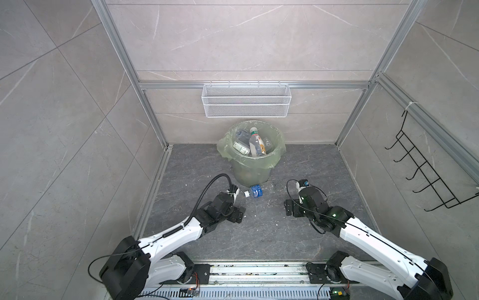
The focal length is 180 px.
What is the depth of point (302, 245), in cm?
82.7
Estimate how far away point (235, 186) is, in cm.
74.8
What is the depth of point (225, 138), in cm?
86.8
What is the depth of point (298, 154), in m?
1.178
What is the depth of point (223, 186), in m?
1.025
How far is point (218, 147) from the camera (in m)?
0.907
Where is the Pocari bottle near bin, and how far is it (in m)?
(256, 191), 0.938 m
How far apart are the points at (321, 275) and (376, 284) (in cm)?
25.4
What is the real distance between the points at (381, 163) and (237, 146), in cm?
73.0
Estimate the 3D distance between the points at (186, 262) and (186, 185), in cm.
44.7
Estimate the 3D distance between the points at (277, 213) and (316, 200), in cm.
36.1
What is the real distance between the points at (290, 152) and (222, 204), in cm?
69.4
